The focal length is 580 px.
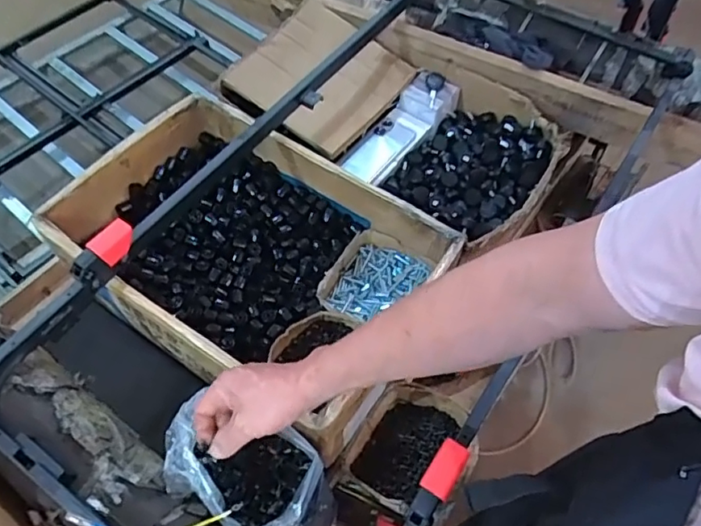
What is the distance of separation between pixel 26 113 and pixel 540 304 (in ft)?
7.97

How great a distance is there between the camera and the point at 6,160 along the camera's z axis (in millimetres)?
1968

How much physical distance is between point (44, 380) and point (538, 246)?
57.8 centimetres

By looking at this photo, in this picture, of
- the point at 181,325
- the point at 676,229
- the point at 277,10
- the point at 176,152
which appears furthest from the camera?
the point at 277,10

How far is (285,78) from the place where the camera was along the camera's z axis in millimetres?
1106

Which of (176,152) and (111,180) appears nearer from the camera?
(111,180)

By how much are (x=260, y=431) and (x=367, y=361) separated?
0.455 ft

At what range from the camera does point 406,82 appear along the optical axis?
1136mm

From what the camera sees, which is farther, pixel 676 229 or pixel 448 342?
pixel 448 342

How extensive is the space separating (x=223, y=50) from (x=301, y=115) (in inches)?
60.71

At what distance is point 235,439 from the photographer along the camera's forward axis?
594mm

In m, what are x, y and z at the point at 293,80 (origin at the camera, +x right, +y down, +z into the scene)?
(-0.110, -0.351, 1.115)

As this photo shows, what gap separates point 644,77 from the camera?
975mm

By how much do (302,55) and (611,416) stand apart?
48.01 inches

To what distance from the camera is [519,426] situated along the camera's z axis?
58.98 inches

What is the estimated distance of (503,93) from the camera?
3.519 ft

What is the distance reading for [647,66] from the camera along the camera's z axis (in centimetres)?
96.7

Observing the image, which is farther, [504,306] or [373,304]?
[373,304]

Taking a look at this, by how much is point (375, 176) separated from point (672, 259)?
0.72 metres

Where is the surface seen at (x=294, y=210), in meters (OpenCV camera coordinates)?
(-0.094, -0.087, 0.973)

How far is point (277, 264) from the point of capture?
932 millimetres

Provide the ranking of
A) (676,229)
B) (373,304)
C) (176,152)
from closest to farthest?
(676,229) → (373,304) → (176,152)

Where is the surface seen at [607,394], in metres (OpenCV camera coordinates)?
(0.672, 0.344, 1.524)
